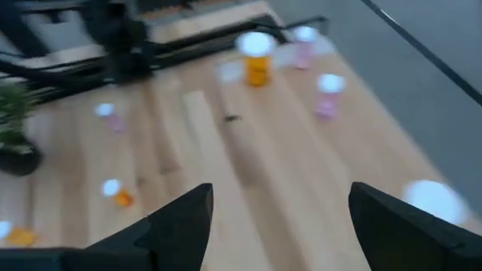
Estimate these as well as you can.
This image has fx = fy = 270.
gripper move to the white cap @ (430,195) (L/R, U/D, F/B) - Right 14.6 cm / down 7.1 cm / forward 11.8 cm
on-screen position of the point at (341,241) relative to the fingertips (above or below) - Below
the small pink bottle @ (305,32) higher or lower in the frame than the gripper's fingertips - Higher
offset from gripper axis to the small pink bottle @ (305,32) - Right 5.7 cm / up 7.5 cm
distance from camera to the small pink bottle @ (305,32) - 38.7 cm
